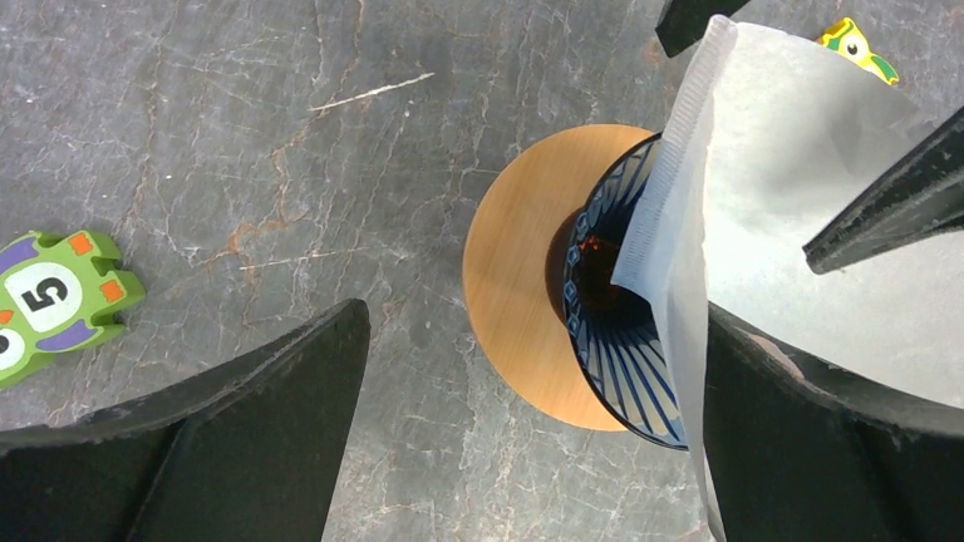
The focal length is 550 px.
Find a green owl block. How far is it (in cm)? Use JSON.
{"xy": [60, 290], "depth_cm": 23.7}
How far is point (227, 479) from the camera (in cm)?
8.0
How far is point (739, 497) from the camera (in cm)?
11.0
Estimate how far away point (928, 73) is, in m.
0.378
